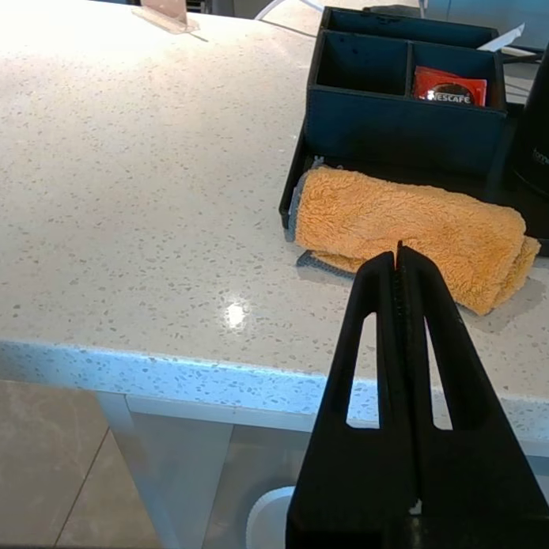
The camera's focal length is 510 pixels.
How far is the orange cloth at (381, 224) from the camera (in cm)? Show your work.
True span: about 15.2 cm
Edge pixels: (300, 198), (528, 272)
Span in the image = sqrt((528 - 300)^2 + (272 - 198)^2) = 240 px
Depth = focal length * true span / span in the image = 510 * 15.2 / 240 = 32.3 cm
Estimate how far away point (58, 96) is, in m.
0.471
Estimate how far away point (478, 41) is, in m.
0.477
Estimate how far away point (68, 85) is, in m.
0.487
